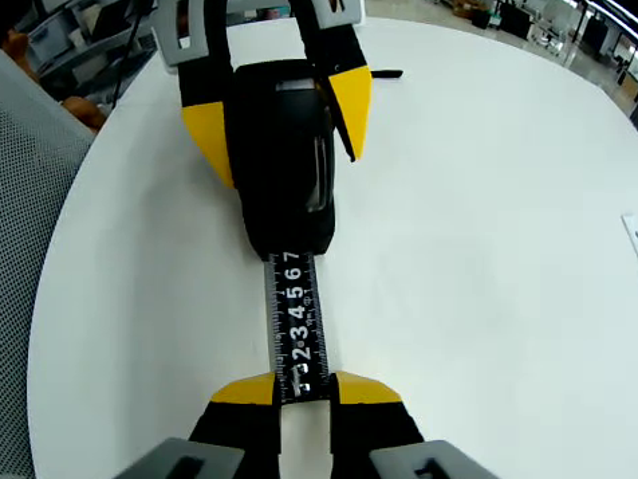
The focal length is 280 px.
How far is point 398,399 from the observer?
0.081 m

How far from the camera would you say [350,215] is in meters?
0.169

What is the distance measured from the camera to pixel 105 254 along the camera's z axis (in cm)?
15.4

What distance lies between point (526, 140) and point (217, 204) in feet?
0.959

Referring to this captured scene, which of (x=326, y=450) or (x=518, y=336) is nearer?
(x=326, y=450)

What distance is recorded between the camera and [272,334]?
0.122 meters

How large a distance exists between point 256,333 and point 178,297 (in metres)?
0.050

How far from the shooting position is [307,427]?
11.1cm

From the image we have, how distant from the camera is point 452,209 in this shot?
0.172 metres

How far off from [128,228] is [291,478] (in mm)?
182

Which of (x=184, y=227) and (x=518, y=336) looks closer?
(x=518, y=336)

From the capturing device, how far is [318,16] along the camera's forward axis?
0.101 metres

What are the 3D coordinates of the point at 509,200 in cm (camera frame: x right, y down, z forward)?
(14.5, -3.0, 17.9)

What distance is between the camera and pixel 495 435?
10.3 centimetres

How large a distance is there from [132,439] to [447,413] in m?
0.166

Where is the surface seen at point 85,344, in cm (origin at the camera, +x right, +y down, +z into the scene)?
(-14.5, 6.5, 12.3)

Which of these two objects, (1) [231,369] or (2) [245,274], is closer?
(1) [231,369]

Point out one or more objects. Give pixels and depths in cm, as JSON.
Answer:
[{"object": "blade", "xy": [296, 306], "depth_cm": 12.9}]
